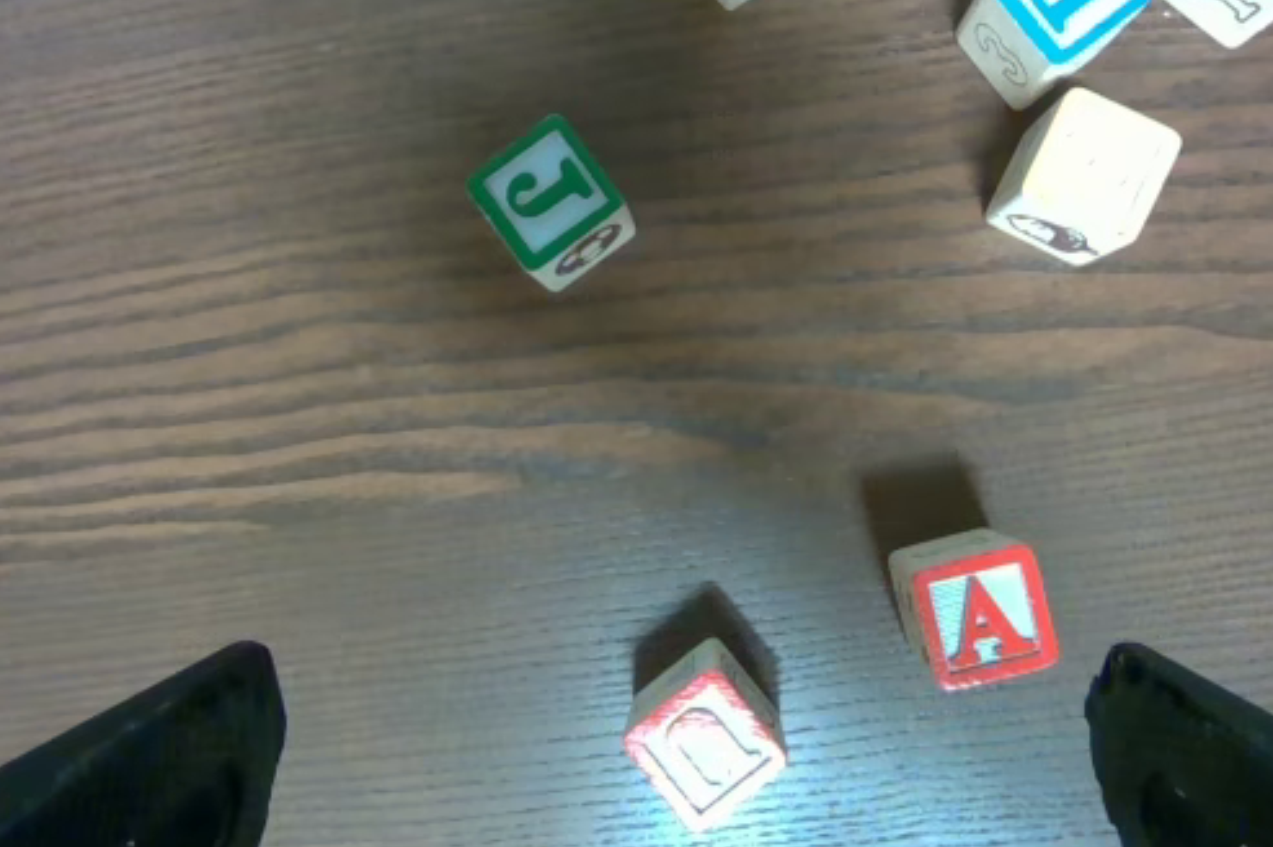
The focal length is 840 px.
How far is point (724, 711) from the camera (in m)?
0.20
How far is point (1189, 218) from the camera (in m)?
0.23
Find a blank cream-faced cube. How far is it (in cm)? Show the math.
Pixel: (1075, 197)
Opposite edges: (1022, 147), (1151, 212)
Size in pixels = √((1151 - 1022)² + (212 - 147)²) = 144 px
Physical size ≈ 3.4 cm
Depth = focal length · physical size / size in pixels = 840 · 3.4 / 144 = 19.8 cm
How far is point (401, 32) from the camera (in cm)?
24.5
